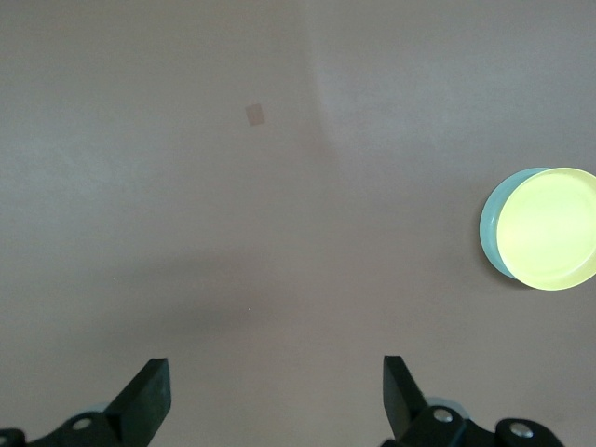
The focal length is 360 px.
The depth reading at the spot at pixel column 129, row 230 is 565 mm.
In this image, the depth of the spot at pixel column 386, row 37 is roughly 526 mm.
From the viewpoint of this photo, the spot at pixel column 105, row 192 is 557 mm away.
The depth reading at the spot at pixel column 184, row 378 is 602 mm.
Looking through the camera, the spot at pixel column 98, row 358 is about 596 mm away.
